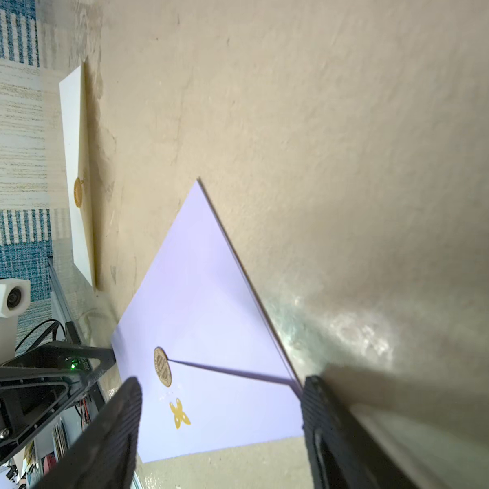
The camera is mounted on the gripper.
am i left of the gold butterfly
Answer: No
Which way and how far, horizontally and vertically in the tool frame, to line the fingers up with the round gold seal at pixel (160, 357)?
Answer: Left by 0.045 metres, down by 0.069 metres
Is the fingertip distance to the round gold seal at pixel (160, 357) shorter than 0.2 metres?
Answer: Yes
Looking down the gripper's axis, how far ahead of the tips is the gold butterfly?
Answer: 0.056 metres
